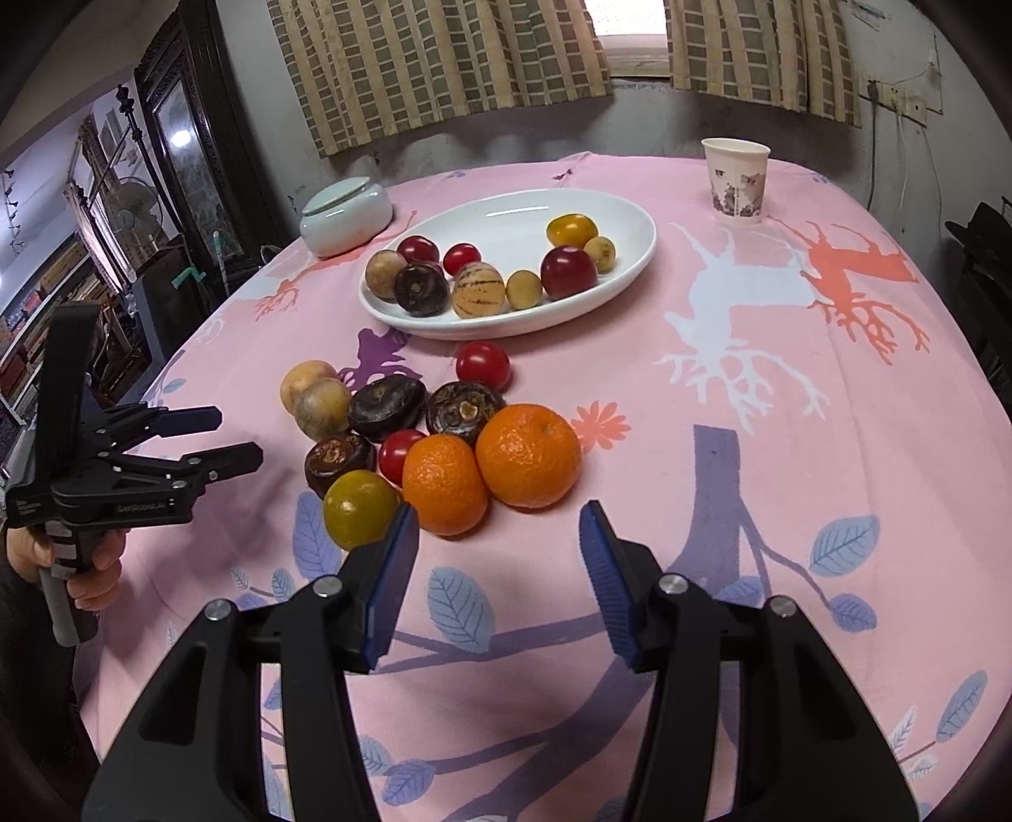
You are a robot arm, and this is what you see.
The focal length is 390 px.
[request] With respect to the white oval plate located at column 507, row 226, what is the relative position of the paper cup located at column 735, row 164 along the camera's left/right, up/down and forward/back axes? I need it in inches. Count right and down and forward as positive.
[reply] (8.4, -1.5, -4.6)
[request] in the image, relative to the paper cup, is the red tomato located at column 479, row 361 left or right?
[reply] left
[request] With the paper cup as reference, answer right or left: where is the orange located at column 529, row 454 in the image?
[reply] left
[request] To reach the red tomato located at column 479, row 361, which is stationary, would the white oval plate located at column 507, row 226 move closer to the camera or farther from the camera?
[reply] closer
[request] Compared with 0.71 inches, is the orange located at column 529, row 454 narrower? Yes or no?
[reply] no
